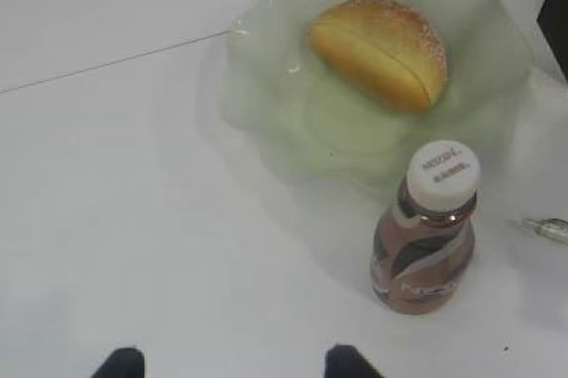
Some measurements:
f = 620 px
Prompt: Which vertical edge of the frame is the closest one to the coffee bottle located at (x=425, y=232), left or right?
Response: Right

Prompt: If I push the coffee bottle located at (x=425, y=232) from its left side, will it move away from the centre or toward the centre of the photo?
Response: Away from the centre

